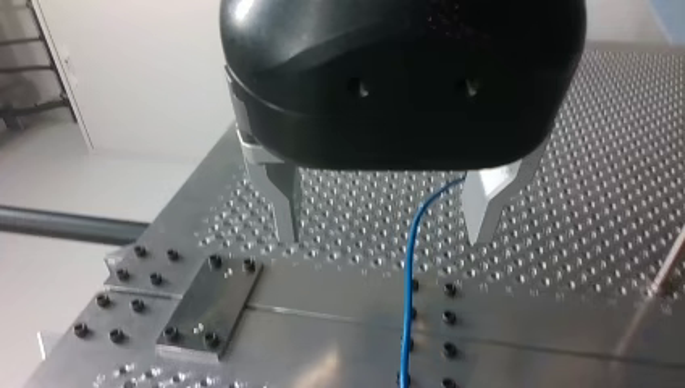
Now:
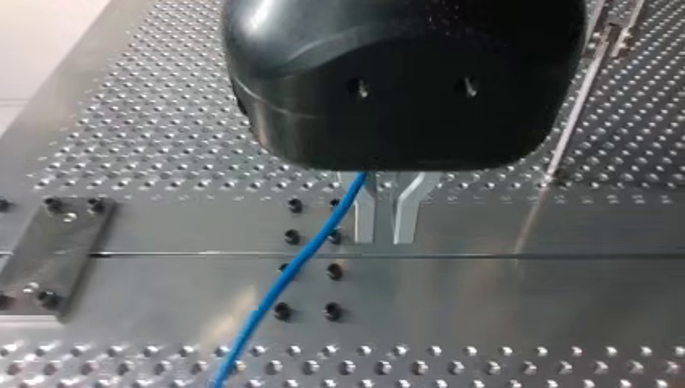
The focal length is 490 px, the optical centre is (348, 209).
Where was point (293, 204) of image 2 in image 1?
[411, 283]
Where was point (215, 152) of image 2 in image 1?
[344, 229]
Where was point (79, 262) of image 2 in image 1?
[236, 312]
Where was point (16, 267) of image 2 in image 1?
[186, 309]
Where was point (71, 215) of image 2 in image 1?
[229, 272]
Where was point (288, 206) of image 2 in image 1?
[407, 284]
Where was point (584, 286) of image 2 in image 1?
out of view
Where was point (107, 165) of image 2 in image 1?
[256, 232]
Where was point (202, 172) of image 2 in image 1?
[333, 245]
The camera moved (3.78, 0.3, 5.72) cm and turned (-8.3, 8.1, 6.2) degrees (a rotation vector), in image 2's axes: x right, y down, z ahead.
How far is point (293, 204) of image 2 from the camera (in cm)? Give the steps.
In image 1: (411, 283)
Lens distortion: small
Without the rotation = (411, 283) rotated by (8.3, -8.1, -6.2) degrees = (345, 208)
Shift in x = 345 − 293 = 52 px
Pixels from centre = 345 − 348 = -3 px
Depth = (focal length × move right − pixels from centre × move ahead) / shift = (490 × 3.78 − (-3) × 5.72) / 52 = (1852.2 − (-17.16)) / 52 = 1869.36 / 52 = 35.9 cm
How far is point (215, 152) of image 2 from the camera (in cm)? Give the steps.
In image 1: (344, 229)
Lens distortion: small
Without the rotation = (344, 229) rotated by (8.3, -8.1, -6.2) degrees = (272, 162)
Shift in x = 272 − 215 = 57 px
Pixels from centre = 272 − 348 = -76 px
Depth = (focal length × move right − pixels from centre × move ahead) / shift = (490 × 3.78 − (-76) × 5.72) / 57 = (1852.2 − (-434.72)) / 57 = 2286.92 / 57 = 40.1 cm
